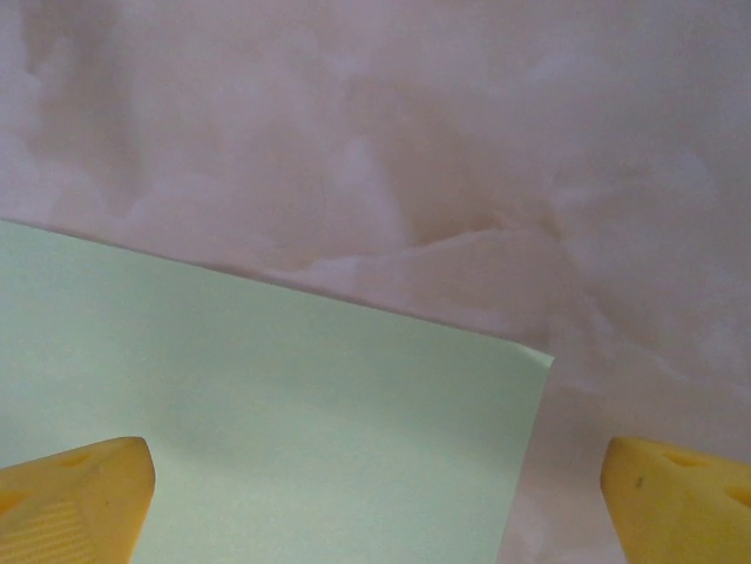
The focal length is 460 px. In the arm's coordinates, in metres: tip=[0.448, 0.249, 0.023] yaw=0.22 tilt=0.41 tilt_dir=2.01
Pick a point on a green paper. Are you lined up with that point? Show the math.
Green paper: at (319, 429)
Going straight down, the gripper lands at: (383, 439)
Error right in the image ~ -0.015 m
Error up in the image ~ 0.001 m
Image right, in the arm's axes = (cos(yaw), sin(yaw)) = (cos(0.22), sin(0.22)) = (0.976, 0.218)
Image up, in the arm's axes = (-sin(yaw), cos(yaw)) = (-0.218, 0.976)
Move = error right * image right + error up * image up = -0.015 * (0.976, 0.218) + 0.001 * (-0.218, 0.976) = (-0.015, -0.002) m
Goal = tip + move = (0.448, 0.249) + (-0.015, -0.002) = (0.433, 0.247) m
Length of the move = sqrt((-0.015)**2 + (-0.002)**2) = 0.015 m
Lined up (within 0.02 m)? 0.015 < 0.02, so yes
